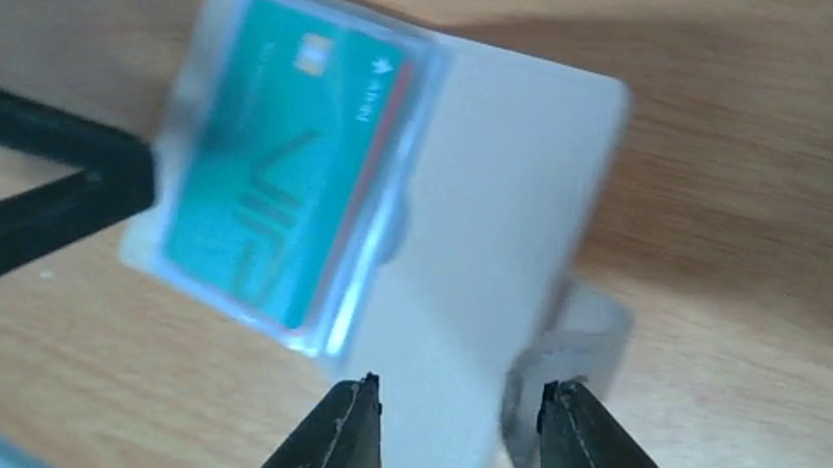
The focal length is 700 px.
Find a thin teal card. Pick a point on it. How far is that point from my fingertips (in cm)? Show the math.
Where the fingertips would meet: pixel (459, 417), depth ≈ 9.5 cm
Thin teal card: pixel (305, 115), depth ≈ 19.9 cm
Ahead = object depth - fingertip depth = 19.9 - 9.5 = 10.4 cm
Right of the fingertips ≈ -4.3 cm
Down from the fingertips ≈ -5.0 cm
Total distance = √(ahead² + right² + down²) = √(10.4² + (-4.3)² + (-5.0)²) = 12.3 cm
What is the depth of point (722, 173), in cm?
17.0
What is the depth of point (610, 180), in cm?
18.0
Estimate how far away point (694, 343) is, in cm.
17.1
